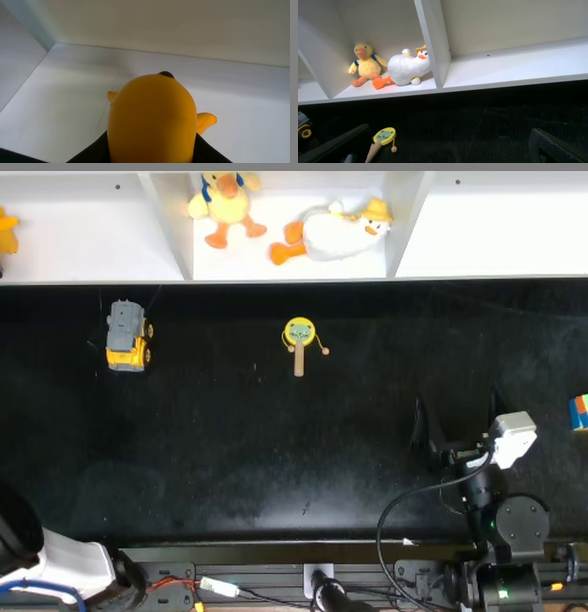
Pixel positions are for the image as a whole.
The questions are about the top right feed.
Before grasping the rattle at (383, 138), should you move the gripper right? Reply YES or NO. NO
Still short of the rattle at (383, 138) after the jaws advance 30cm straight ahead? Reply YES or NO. NO
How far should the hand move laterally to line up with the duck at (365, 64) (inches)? Estimate: 9.6in left.
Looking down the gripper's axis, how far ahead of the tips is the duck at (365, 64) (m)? About 0.299m, forward only.
